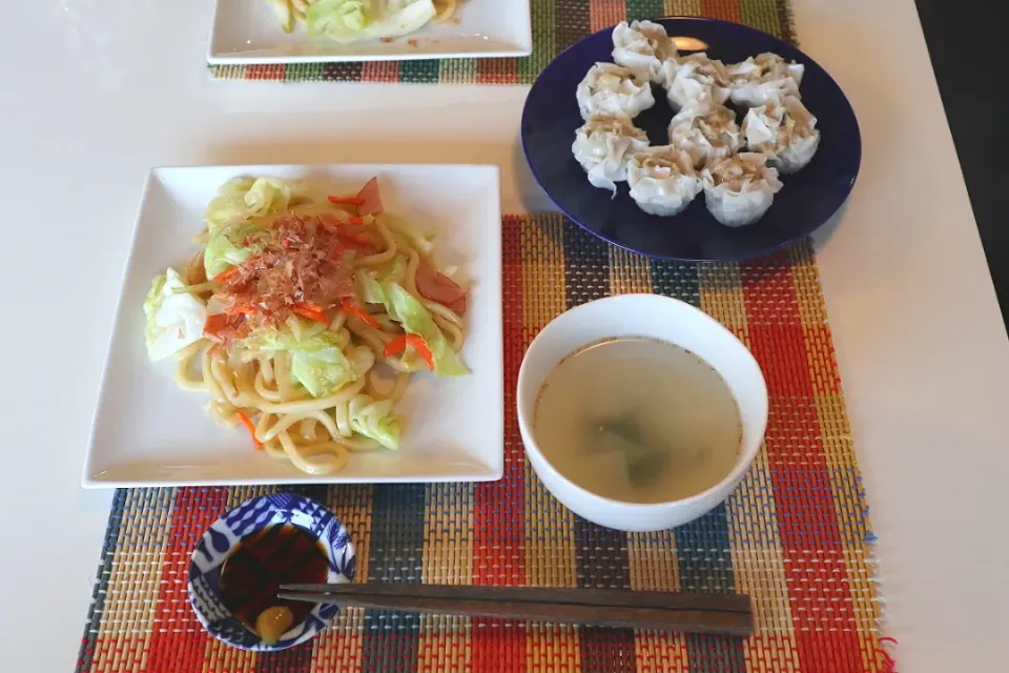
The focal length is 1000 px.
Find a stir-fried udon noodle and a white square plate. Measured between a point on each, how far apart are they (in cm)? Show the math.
Stir-fried udon noodle: pixel (308, 320), depth ≈ 49.9 cm
White square plate: pixel (427, 408), depth ≈ 50.2 cm
Difference across the image ≈ 7.4 cm
Depth difference = 50.2 - 49.9 = 0.3 cm
Total distance = sqrt(difference across the image^2 + depth difference^2) = sqrt(7.4^2 + 0.3^2) = 7.4 cm
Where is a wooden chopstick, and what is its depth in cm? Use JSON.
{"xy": [547, 605], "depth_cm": 43.7}
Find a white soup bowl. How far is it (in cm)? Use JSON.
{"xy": [658, 328], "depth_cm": 46.7}
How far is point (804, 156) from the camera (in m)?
0.543
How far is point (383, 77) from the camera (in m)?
0.630
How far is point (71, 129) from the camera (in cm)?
61.7
